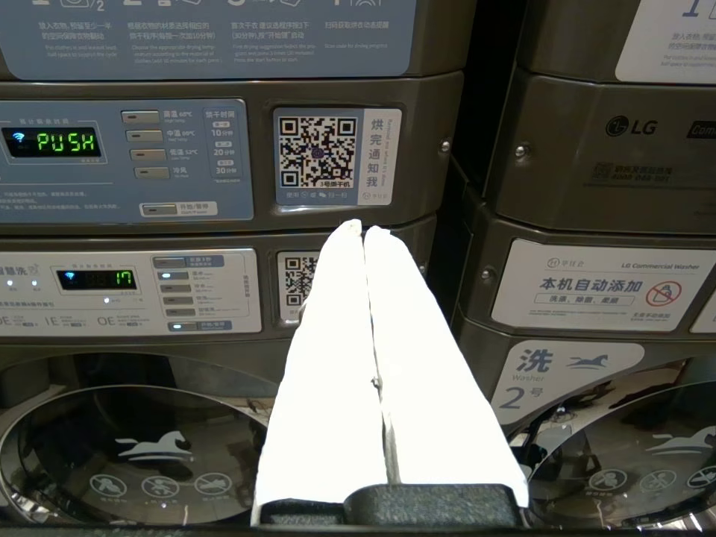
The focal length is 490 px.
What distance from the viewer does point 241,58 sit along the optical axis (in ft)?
1.116

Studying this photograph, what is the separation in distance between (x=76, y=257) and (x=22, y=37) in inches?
7.17

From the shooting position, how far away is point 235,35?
33.1 centimetres

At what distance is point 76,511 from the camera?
0.703 meters

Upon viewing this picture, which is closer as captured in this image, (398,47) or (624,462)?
(398,47)

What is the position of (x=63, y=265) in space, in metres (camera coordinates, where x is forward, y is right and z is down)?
(0.421, -0.265, -0.003)

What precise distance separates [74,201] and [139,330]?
15.0 cm

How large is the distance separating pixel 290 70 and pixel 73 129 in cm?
16.8

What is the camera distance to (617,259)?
481 mm

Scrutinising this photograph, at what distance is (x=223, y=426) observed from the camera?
0.615 m

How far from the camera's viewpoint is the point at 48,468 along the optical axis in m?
0.642

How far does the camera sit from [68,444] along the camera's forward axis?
24.40 inches

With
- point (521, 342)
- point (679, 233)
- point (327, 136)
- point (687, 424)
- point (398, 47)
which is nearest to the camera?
point (398, 47)

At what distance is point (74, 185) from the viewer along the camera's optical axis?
0.376 m

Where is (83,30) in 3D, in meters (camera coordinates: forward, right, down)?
(0.314, -0.183, -0.160)

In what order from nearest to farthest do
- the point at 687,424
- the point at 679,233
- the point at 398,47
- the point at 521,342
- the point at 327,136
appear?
1. the point at 398,47
2. the point at 327,136
3. the point at 679,233
4. the point at 521,342
5. the point at 687,424

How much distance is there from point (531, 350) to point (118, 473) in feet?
1.863

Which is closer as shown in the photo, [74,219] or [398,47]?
[398,47]

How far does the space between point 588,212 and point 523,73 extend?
13.5 centimetres

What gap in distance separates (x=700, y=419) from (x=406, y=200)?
54.8 centimetres

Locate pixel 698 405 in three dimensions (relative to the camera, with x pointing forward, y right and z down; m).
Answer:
(0.662, 0.438, 0.177)

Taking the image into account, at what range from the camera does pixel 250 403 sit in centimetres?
58.1

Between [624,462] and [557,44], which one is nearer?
[557,44]
